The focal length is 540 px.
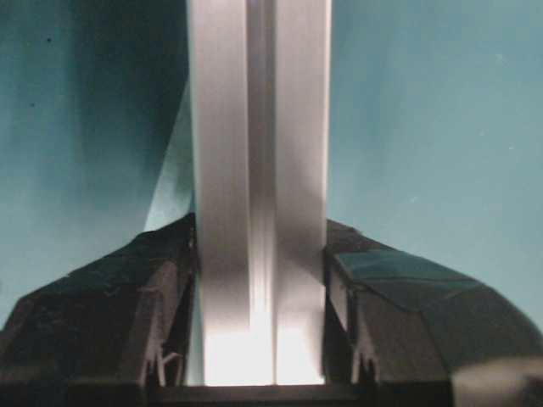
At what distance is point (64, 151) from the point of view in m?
0.16

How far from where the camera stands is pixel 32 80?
0.15m

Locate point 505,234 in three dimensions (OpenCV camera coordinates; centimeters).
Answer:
(8.2, 1.2, 18.1)

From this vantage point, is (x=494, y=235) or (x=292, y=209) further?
(x=494, y=235)

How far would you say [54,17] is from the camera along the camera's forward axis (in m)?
0.15

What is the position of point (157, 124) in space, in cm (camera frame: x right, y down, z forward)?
(-3.1, -2.3, 16.2)

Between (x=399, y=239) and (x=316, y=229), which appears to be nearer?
(x=316, y=229)

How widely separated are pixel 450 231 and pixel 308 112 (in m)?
0.09

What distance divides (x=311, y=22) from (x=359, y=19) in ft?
0.17

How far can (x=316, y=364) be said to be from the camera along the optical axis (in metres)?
0.13

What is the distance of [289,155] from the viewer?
11.9 centimetres

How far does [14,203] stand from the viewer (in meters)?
0.16

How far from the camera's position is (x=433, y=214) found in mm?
176

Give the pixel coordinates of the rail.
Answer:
(259,170)

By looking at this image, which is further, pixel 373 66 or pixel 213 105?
pixel 373 66

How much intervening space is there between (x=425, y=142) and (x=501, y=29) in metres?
0.04

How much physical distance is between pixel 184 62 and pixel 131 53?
15 mm

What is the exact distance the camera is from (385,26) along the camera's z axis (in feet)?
0.53
